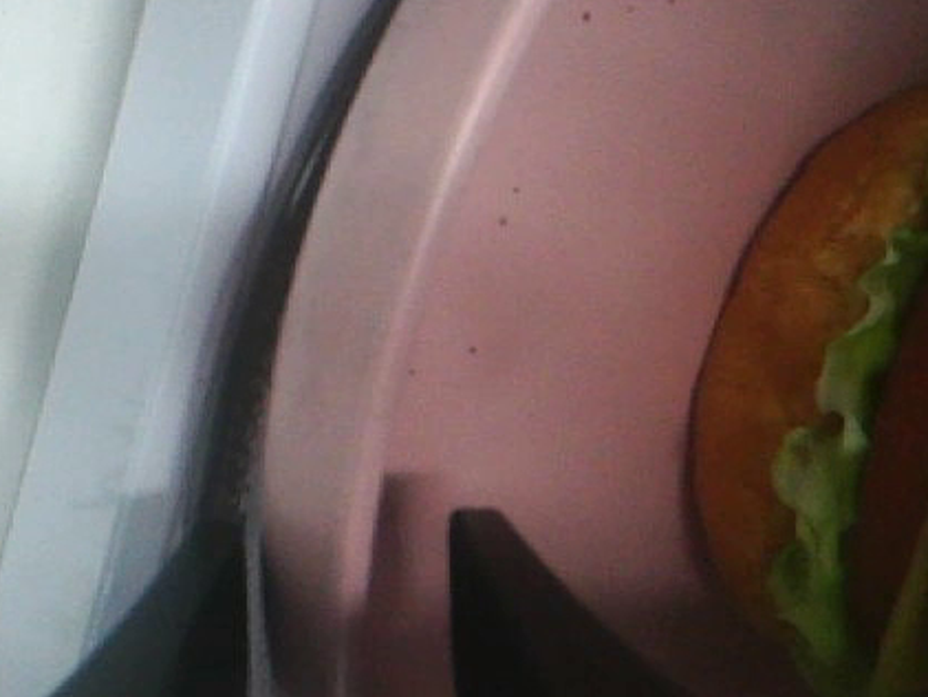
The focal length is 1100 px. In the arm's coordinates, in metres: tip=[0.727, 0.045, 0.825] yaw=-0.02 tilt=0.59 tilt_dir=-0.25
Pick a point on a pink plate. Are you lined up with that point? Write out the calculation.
Pink plate: pixel (653, 5)
Spot straight below the gripper: (238, 484)
Error right in the picture ≈ 0.073 m
Error up in the picture ≈ 0.049 m
Picture right, in the arm's axes = (cos(yaw), sin(yaw)) = (cos(-0.02), sin(-0.02)) = (1.000, -0.020)
Picture up, in the arm's axes = (-sin(yaw), cos(yaw)) = (0.020, 1.000)
Move = error right × picture right + error up × picture up = 0.073 × (1.000, -0.020) + 0.049 × (0.020, 1.000) = (0.074, 0.048) m
Target = tip + move = (0.727, 0.045) + (0.074, 0.048) = (0.801, 0.093) m
Length of the move = √(0.074² + 0.048²) = 0.088 m
Lined up (within 0.02 m)? 0.088 ≥ 0.02, so no
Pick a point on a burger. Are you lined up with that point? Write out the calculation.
Burger: pixel (869, 411)
Spot straight below the gripper: (238, 484)
Error right in the picture ≈ 0.092 m
Error up in the picture ≈ -0.005 m, after correcting for the viewing angle (in raw pixels, the point is above the landing spot)
Picture right, in the arm's axes = (cos(yaw), sin(yaw)) = (cos(-0.02), sin(-0.02)) = (1.000, -0.020)
Picture up, in the arm's axes = (-sin(yaw), cos(yaw)) = (0.020, 1.000)
Move = error right × picture right + error up × picture up = 0.092 × (1.000, -0.020) + (-0.005) × (0.020, 1.000) = (0.092, -0.007) m
Target = tip + move = (0.727, 0.045) + (0.092, -0.007) = (0.819, 0.038) m
Length of the move = √(0.092² + (-0.007)²) = 0.092 m
Lined up (within 0.02 m)? 0.092 ≥ 0.02, so no
